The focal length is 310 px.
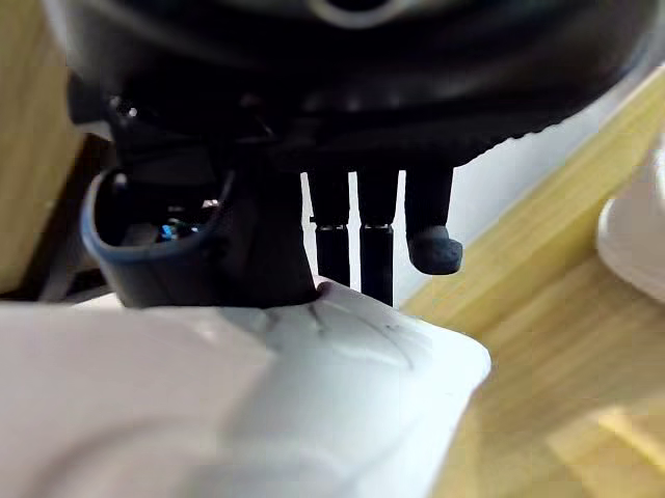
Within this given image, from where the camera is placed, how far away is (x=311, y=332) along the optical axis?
74 mm

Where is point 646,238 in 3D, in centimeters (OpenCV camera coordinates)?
(14.4, -0.7, 14.5)

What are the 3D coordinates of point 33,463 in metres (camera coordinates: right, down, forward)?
(-0.037, 0.025, 0.036)

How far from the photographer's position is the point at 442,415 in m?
0.073

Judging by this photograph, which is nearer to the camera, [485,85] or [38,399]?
[485,85]

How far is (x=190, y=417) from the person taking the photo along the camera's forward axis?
49 millimetres

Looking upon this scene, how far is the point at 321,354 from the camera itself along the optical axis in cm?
7.0

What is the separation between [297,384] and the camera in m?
0.062

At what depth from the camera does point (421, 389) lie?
7.3 centimetres

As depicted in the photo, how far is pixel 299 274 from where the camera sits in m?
0.071

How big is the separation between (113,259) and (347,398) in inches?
2.00

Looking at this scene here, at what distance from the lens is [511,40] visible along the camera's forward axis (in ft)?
0.143

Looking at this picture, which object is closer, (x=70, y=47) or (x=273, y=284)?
(x=70, y=47)

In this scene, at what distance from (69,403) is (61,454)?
47 mm

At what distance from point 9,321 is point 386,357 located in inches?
3.96

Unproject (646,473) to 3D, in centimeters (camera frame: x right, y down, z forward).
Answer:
(14.2, 10.2, 13.8)

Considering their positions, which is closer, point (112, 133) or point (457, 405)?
point (112, 133)

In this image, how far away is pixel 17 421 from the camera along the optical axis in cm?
5.1

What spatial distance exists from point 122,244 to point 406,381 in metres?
0.066

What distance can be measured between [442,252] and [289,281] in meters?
0.062

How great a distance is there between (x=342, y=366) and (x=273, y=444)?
2.2cm
